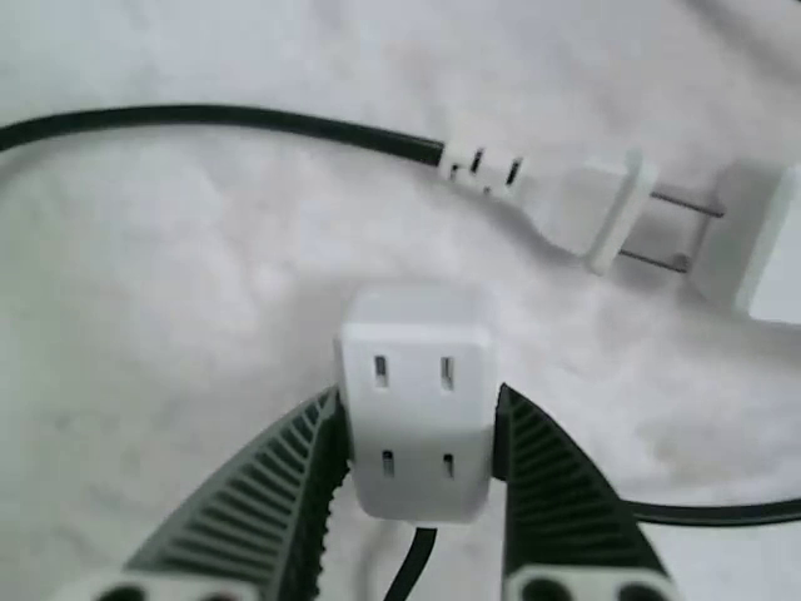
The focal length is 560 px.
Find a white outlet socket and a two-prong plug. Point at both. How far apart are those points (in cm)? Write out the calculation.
White outlet socket: pixel (417, 376), depth ≈ 10.4 cm
Two-prong plug: pixel (588, 205), depth ≈ 11.0 cm
Difference in the image plane ≈ 4.7 cm
Depth difference = 11.0 − 10.4 = 0.6 cm
Distance = √(difference in the image plane² + depth difference²) = √(4.7² + 0.6²) = 4.7 cm
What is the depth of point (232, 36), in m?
0.11
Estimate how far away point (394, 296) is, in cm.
11.3
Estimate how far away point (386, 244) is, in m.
0.12
